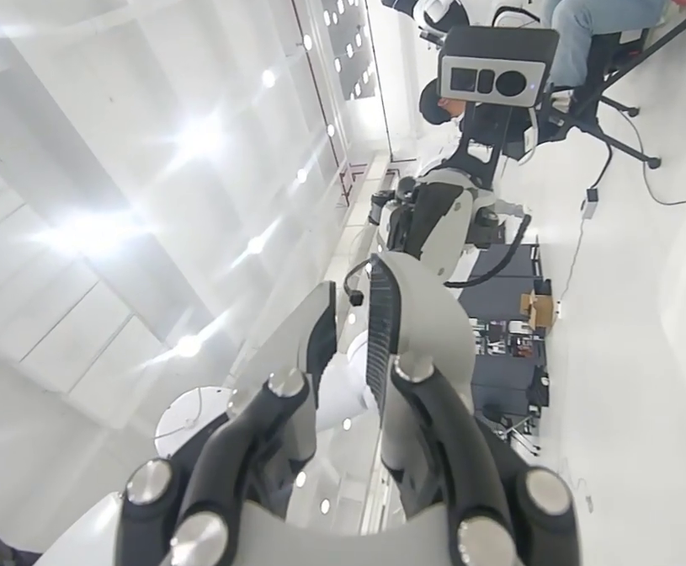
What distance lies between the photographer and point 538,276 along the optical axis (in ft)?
14.219

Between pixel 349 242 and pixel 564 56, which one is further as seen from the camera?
pixel 349 242

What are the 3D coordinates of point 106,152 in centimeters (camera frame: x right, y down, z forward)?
(-209.6, -115.4, 332.4)

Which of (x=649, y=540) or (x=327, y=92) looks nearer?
(x=649, y=540)

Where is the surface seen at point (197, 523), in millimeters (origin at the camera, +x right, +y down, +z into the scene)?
(-24, 39, 61)

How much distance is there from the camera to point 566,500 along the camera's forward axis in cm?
6.7

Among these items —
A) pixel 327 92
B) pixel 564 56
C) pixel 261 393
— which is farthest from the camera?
pixel 327 92

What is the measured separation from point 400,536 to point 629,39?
98.80 inches

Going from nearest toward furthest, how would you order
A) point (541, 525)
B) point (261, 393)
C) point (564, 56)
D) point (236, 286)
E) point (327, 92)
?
point (541, 525) → point (261, 393) → point (564, 56) → point (236, 286) → point (327, 92)

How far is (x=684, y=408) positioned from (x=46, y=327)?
4167 millimetres

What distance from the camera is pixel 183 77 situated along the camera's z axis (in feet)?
12.906

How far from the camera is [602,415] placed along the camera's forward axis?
2.530 metres

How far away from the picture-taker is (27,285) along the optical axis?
117.89 inches

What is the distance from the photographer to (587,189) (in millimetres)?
3029

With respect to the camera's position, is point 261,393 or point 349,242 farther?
point 349,242

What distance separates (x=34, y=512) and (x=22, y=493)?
7.87 inches

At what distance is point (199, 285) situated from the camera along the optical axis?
13.899 feet

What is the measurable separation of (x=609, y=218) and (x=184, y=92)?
13.459 ft

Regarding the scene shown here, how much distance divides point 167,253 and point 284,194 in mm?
2082

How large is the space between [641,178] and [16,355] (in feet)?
14.678

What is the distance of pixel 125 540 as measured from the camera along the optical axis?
6.5 centimetres

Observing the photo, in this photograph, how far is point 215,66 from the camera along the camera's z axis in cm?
427.3

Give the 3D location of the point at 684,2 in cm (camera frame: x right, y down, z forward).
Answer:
(137.2, -112.7, 148.0)
